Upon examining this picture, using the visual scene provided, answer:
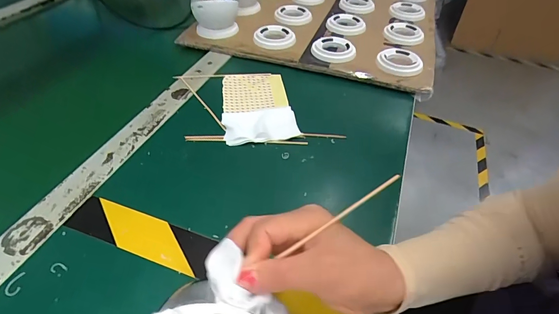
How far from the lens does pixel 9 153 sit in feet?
2.846

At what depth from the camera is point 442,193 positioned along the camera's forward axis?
4.943 ft

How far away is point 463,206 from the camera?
149.7cm

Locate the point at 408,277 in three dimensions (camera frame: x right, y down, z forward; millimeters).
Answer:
(88, 83, 229)

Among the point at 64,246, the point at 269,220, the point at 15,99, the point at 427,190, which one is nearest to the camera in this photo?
the point at 269,220

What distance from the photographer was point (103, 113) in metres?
0.881

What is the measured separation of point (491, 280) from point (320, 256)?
0.579ft

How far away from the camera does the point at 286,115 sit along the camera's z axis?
0.435 m

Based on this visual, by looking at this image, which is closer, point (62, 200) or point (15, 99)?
point (62, 200)

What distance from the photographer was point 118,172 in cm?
37.2

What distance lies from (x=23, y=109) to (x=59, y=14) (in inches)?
11.05

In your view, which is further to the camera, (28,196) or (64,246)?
(28,196)

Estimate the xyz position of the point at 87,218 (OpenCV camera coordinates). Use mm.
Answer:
(-186, 60, 326)

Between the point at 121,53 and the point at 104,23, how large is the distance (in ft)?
0.245

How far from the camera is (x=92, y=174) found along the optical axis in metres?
0.367

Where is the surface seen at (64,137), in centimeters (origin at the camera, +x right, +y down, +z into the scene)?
(-57.6, -5.3, 90.1)

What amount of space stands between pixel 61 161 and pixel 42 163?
4.3cm

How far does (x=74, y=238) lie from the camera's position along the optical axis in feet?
1.018

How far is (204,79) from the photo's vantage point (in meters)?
0.516

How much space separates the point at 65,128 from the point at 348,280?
92.7cm

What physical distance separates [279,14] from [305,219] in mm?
559

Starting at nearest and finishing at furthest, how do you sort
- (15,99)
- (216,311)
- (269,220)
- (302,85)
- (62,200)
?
1. (216,311)
2. (269,220)
3. (62,200)
4. (302,85)
5. (15,99)

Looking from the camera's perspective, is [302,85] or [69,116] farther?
[69,116]
